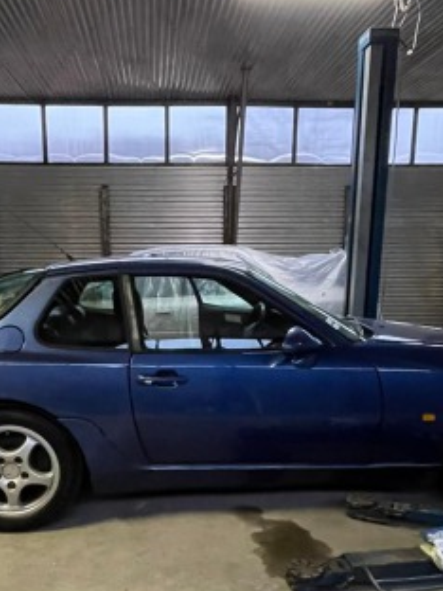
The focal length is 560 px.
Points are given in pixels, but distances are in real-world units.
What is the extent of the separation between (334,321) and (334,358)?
395 millimetres

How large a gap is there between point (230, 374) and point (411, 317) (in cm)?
982

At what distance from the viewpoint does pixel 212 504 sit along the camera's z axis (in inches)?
123

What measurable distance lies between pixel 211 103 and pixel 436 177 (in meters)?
4.58

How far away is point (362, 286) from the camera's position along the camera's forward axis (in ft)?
20.4

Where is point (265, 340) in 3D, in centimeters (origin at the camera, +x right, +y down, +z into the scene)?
(23, 26, 300)

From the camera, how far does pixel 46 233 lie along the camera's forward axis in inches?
430

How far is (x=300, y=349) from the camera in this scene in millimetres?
2915

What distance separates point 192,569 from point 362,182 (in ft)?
15.4

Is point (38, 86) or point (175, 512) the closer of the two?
point (175, 512)

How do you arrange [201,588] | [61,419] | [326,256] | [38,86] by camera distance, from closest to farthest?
[201,588]
[61,419]
[326,256]
[38,86]

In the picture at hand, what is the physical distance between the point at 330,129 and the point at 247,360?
945cm

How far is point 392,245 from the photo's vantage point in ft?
38.4

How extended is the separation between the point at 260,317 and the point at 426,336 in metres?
1.17

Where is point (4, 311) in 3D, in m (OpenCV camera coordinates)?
(-1.16, 0.10, 2.90)

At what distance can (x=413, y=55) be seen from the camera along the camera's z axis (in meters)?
9.17

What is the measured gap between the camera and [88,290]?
300cm

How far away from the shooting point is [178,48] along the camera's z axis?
27.8ft

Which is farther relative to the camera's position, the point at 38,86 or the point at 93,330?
the point at 38,86

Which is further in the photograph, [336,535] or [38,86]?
[38,86]

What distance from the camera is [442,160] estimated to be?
1189cm

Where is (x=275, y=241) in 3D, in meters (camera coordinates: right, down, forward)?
(1.00, -0.93, 11.39)

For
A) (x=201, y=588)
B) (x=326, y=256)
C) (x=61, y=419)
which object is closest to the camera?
(x=201, y=588)
